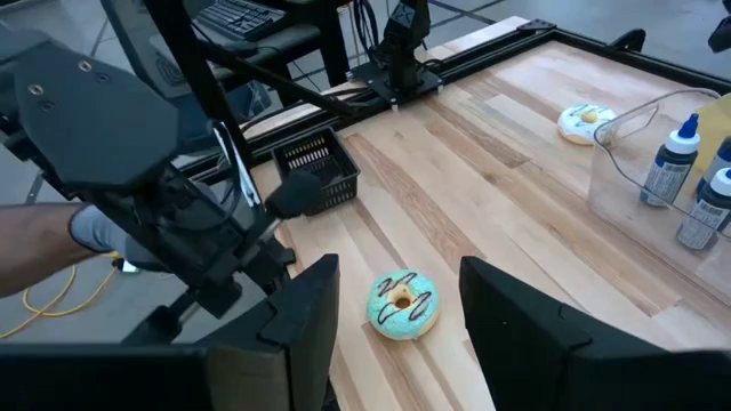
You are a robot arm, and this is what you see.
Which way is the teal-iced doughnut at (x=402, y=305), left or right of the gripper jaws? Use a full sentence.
Relative to the gripper, the teal-iced doughnut at (x=402, y=305) is on the right.
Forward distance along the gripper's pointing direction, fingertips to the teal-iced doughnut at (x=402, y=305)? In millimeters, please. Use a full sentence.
The forward distance from the fingertips along the tool axis to the teal-iced doughnut at (x=402, y=305) is 255 mm.
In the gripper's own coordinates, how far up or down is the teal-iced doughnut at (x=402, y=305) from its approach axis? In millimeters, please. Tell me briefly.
Move 193 mm down.
